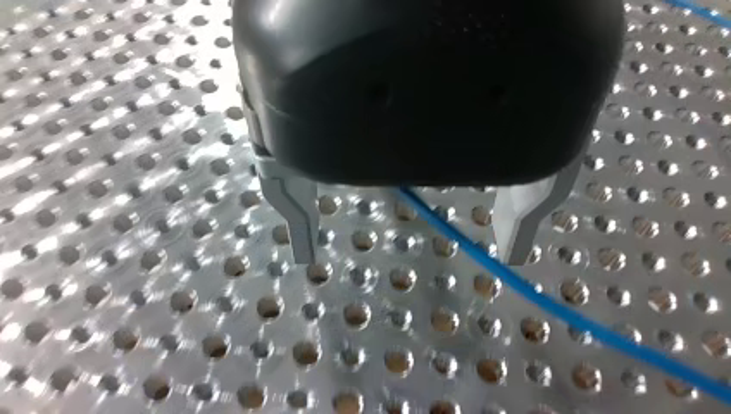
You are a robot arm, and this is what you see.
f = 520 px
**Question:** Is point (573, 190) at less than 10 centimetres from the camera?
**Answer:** no

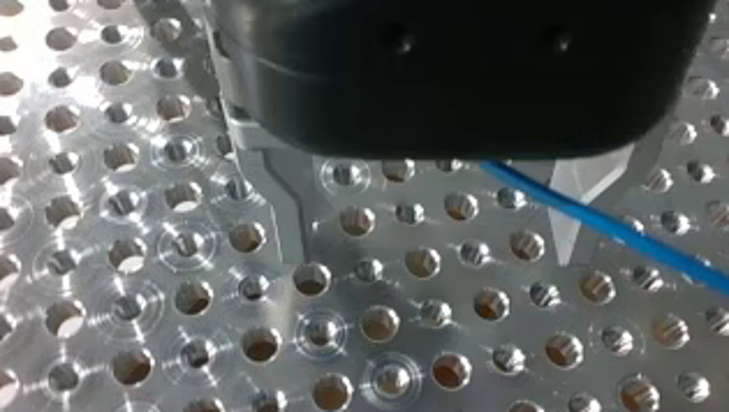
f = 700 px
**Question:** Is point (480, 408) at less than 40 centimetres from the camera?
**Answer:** yes

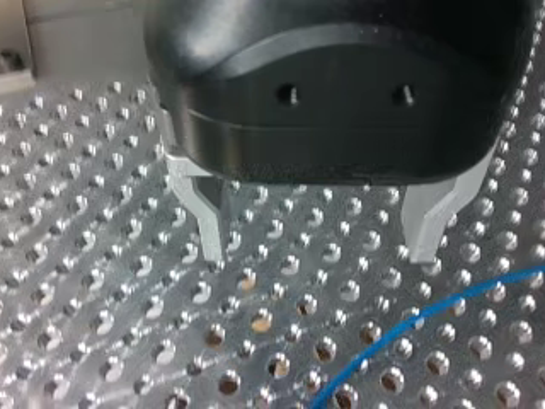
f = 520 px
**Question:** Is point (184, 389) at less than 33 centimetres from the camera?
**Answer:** yes

